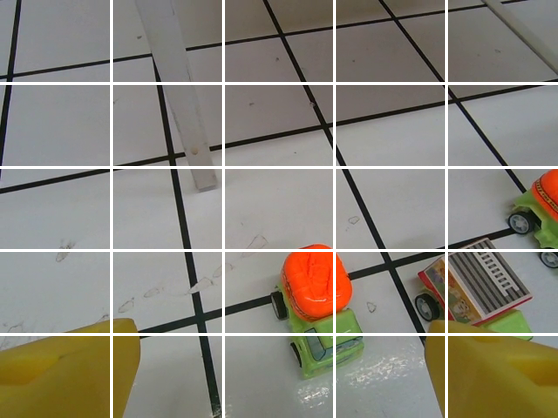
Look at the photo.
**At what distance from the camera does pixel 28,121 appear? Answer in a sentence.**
Judging by eye, pixel 28,121 is 22.1 centimeters from the camera.

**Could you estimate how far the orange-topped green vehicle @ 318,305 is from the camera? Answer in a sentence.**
The picture puts the orange-topped green vehicle @ 318,305 at a depth of 13.6 centimeters.

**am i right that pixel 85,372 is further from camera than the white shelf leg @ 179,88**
No

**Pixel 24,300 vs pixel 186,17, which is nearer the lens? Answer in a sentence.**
Comparing pixel 24,300 with pixel 186,17, the nearer to the camera is pixel 24,300.

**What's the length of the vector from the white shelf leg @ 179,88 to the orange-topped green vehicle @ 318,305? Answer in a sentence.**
From the white shelf leg @ 179,88 to the orange-topped green vehicle @ 318,305 it is 10.2 centimeters.

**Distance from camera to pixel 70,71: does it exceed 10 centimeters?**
Yes

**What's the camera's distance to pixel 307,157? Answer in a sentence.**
Pixel 307,157 lies at roughly 21.4 centimeters from the camera.

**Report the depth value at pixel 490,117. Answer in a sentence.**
Pixel 490,117 appears at a camera distance of 23.6 centimeters.

